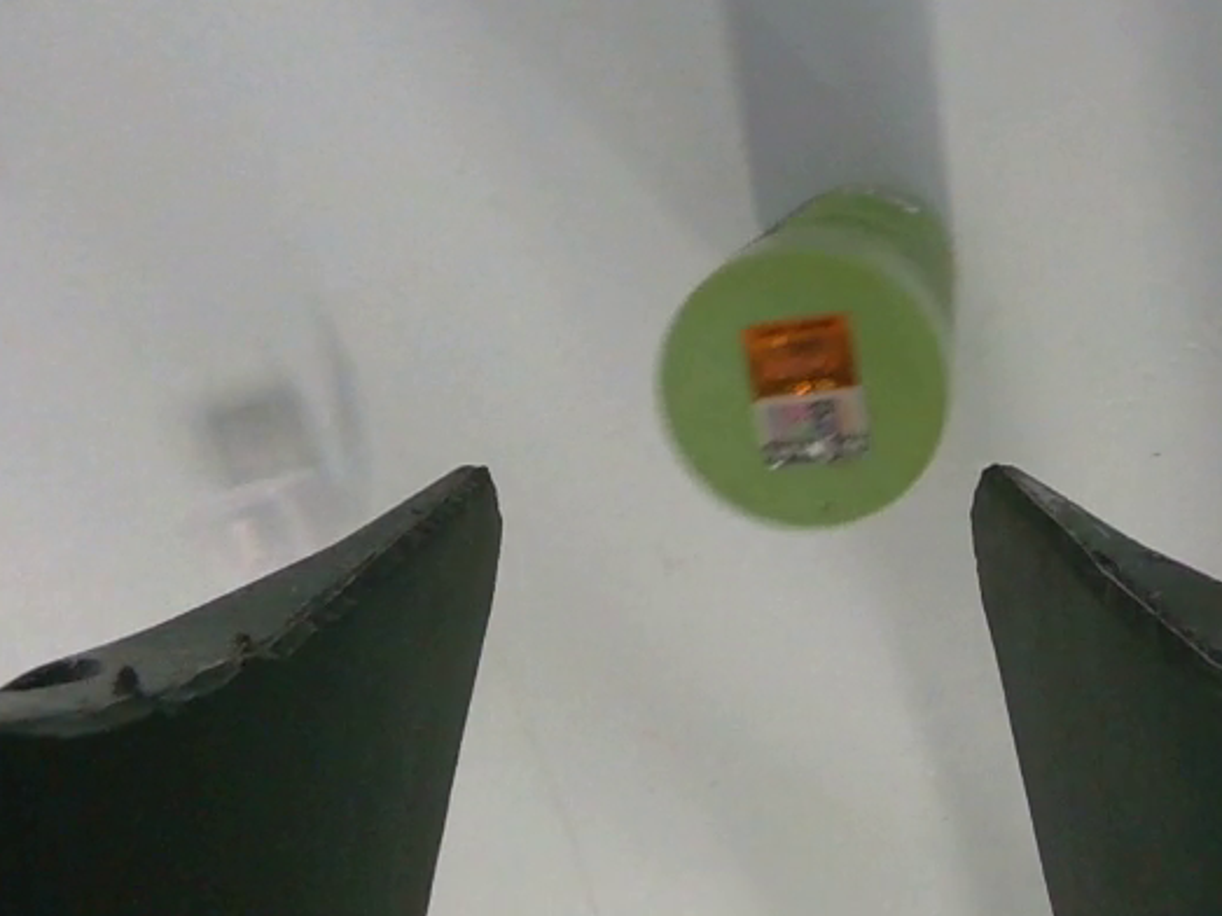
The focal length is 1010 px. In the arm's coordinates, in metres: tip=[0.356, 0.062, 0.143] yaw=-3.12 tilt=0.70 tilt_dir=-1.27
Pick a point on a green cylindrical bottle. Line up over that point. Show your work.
Green cylindrical bottle: pixel (809, 330)
Spot straight below the gripper: (767, 443)
Gap right in the image ≈ 0.006 m
Gap up in the image ≈ 0.020 m
Image right, in the arm's axes = (cos(yaw), sin(yaw)) = (cos(-3.12), sin(-3.12)) = (-1.000, -0.022)
Image up, in the arm's axes = (-sin(yaw), cos(yaw)) = (0.022, -1.000)
Move = gap right × image right + gap up × image up = 0.006 × (-1.000, -0.022) + 0.020 × (0.022, -1.000) = (-0.006, -0.020) m
Target = tip + move = (0.356, 0.062) + (-0.006, -0.020) = (0.350, 0.042) m
Distance to move = √((-0.006)² + (-0.020)²) = 0.021 m
Lined up to begin with (within 0.02 m)? 0.021 ≥ 0.02, so no
